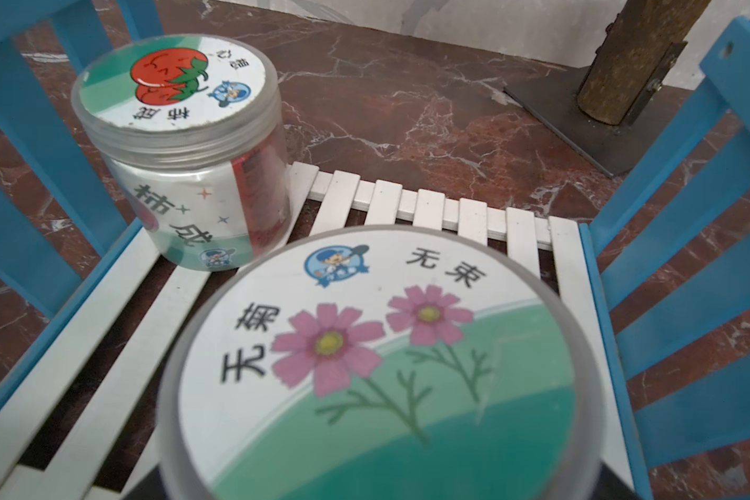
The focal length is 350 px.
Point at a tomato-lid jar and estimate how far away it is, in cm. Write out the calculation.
Location: (177, 101)
Opposite edges: (121, 188), (280, 100)
Span in the image = √((280 − 121)² + (188 − 100)²) = 182 px
Actual span ≈ 7.9 cm
Distance from the camera = focal length × actual span ÷ span in the image = 350 × 7.9 ÷ 182 = 15.2 cm
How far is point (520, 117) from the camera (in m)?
0.361
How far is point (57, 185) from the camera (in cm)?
16.3
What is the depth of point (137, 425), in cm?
15.9
